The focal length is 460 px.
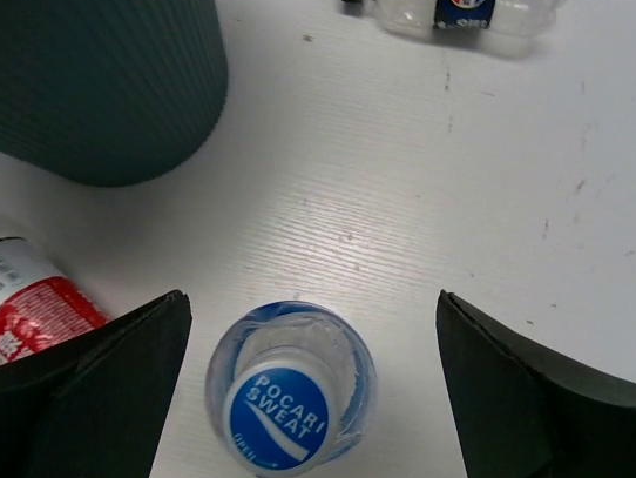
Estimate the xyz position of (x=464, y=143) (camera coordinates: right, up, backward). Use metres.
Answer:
(0.108, 0.070, -0.339)

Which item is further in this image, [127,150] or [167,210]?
[167,210]

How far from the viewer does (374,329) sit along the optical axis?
0.315 m

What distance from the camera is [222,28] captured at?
35.5 centimetres

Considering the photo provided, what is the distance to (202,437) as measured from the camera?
0.993 ft

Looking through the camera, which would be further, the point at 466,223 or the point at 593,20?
the point at 593,20

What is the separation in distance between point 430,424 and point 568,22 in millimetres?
323

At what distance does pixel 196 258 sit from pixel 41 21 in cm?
18.9

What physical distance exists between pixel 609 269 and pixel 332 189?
0.208 meters

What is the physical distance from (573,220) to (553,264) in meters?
0.037

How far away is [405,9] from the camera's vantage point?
0.335m

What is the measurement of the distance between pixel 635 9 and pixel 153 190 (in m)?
0.399

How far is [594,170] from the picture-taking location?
33.6cm

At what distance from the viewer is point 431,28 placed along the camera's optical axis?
35.5cm

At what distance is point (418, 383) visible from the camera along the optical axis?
0.308 metres

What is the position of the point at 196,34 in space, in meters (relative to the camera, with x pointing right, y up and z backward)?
(-0.064, 0.107, -0.246)

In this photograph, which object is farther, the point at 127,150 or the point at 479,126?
the point at 479,126

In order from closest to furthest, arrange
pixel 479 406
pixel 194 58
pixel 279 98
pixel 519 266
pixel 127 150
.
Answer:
1. pixel 479 406
2. pixel 194 58
3. pixel 127 150
4. pixel 519 266
5. pixel 279 98

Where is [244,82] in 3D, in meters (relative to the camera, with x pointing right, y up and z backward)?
(-0.054, 0.116, -0.347)

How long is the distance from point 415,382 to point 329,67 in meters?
0.238

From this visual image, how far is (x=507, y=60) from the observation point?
351 mm

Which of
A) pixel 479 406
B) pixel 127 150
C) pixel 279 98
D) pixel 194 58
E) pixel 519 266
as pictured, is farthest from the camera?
pixel 279 98

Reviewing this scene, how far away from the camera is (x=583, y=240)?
326mm
